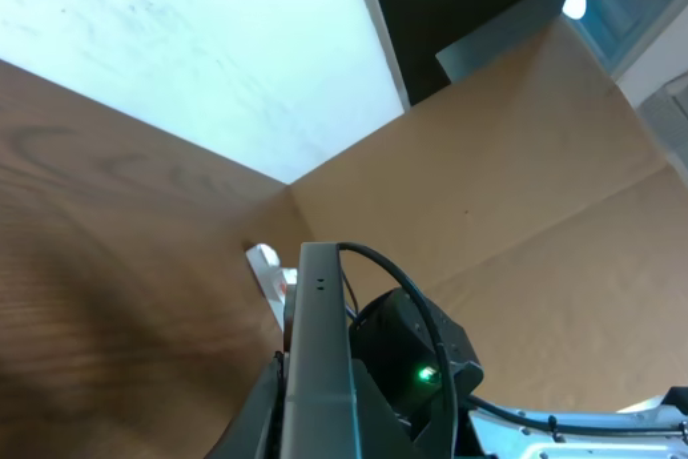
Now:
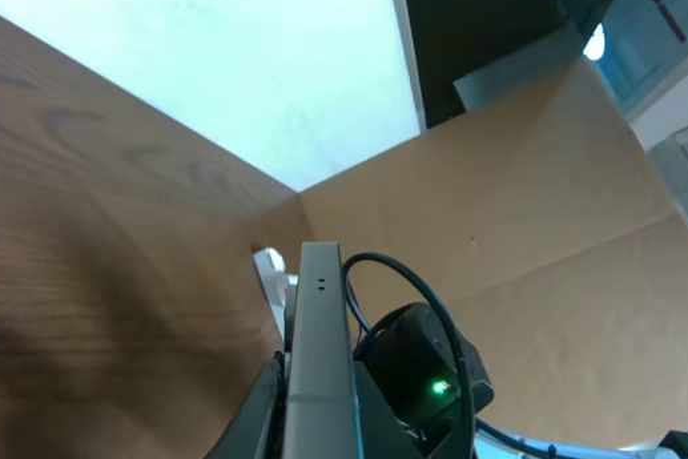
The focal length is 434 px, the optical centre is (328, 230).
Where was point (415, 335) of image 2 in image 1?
[396, 323]
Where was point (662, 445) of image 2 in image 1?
[664, 402]
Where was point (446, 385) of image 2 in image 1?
[432, 370]
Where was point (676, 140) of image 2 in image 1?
[667, 91]
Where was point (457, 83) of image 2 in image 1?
[439, 55]
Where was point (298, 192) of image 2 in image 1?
[288, 184]
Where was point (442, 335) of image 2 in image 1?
[422, 318]
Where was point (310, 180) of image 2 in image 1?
[299, 171]
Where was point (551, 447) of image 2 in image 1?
[551, 418]
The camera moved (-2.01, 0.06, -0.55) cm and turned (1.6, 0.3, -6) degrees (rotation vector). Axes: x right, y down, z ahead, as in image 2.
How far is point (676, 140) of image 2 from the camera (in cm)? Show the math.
Match in image 1: (667, 91)
Lens distortion: small
With the camera's turn undone = (667, 91) rotated by (-1.6, -0.3, 6) degrees = (673, 140)
Parallax in x = 673 - 676 = -3 px, too small to triangulate
Estimated depth: about 301.4 cm
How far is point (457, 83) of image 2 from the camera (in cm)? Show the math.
Match in image 1: (439, 55)
Lens distortion: small
With the camera's turn undone = (439, 55) rotated by (-1.6, -0.3, 6) degrees = (452, 81)
Parallax in x = 452 - 457 = -5 px, too small to triangulate
Estimated depth: about 126.4 cm
